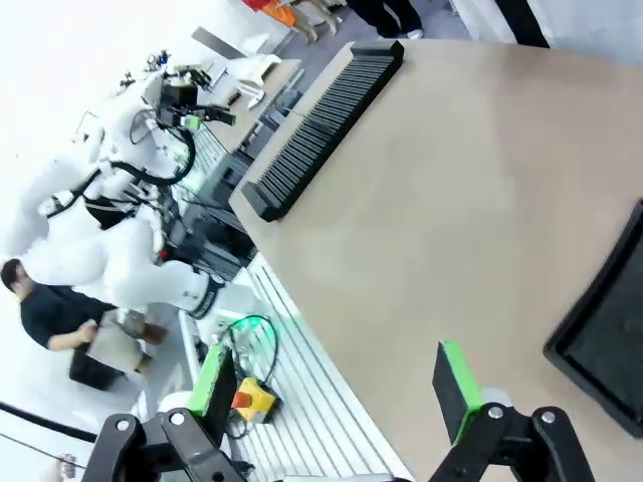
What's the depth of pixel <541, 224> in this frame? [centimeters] Estimated at 35.7 centimeters.
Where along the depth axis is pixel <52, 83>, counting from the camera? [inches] Roughly 136.7 inches.
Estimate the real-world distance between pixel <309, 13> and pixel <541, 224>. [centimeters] I'd say 413.2 centimeters.
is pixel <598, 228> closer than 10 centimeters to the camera no
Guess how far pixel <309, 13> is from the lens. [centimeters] It's 351.5 centimeters away.
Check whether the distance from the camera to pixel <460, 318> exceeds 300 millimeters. yes
